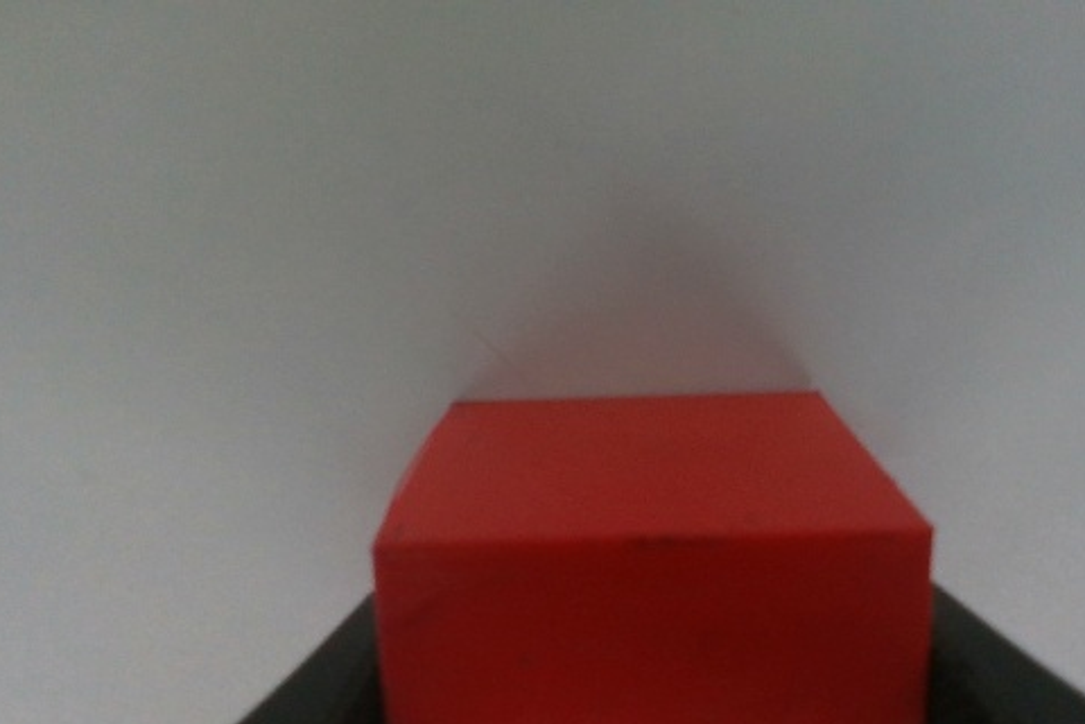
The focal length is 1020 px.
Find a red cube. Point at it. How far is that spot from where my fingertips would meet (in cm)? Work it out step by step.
Where the fingertips would meet: pixel (634, 674), depth: about 11.9 cm
Red cube: pixel (654, 589), depth: about 9.3 cm
Forward = object depth - fingertip depth = 9.3 - 11.9 = -2.6 cm
Right of the fingertips: about 0.1 cm
Down from the fingertips: about -1.5 cm
Straight-line distance = sqrt(forward^2 + right^2 + down^2) = sqrt((-2.6)^2 + 0.1^2 + (-1.5)^2) = 3.0 cm
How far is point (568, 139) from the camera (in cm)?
12.6
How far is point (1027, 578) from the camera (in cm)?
14.2
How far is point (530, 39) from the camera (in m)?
0.124
